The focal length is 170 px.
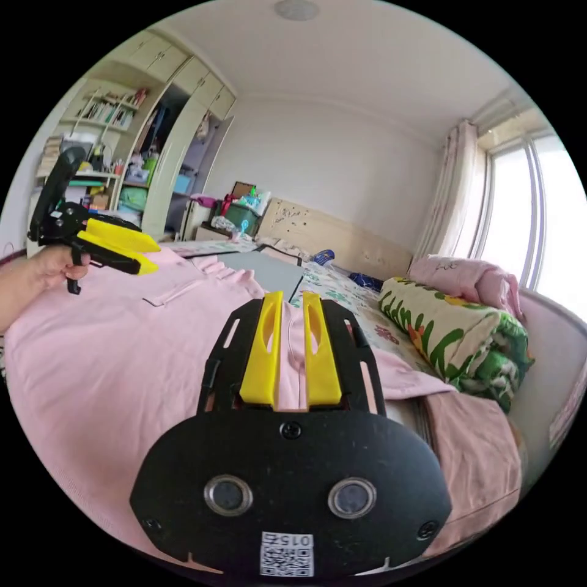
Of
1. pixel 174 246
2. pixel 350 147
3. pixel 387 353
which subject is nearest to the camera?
pixel 387 353

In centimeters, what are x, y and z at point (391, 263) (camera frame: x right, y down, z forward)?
(145.8, -51.5, 231.7)

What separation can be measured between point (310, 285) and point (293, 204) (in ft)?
5.947

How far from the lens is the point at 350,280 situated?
6.351ft

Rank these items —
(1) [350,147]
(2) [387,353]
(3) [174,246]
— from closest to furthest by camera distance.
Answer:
(2) [387,353] → (3) [174,246] → (1) [350,147]

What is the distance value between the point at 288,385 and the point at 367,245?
247.5 cm

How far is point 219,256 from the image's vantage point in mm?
981

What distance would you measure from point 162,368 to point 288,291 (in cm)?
60.8

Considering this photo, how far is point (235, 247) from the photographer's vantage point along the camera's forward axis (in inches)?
57.65

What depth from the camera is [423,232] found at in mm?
2001

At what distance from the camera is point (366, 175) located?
6.897 feet

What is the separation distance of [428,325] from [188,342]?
0.869 metres

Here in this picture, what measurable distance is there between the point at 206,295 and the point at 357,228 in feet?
7.869

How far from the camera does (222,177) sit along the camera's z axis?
2.394m

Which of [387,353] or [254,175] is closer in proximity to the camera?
[387,353]

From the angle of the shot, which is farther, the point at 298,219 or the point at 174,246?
the point at 298,219

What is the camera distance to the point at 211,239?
200.2cm

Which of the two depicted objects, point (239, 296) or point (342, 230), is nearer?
point (239, 296)

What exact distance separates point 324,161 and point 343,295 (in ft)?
7.516

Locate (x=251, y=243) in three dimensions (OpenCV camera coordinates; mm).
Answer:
(-498, -636, 1946)

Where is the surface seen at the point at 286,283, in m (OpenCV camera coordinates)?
(-0.036, -0.075, 0.903)

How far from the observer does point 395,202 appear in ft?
6.931

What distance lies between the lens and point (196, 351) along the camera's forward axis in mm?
273
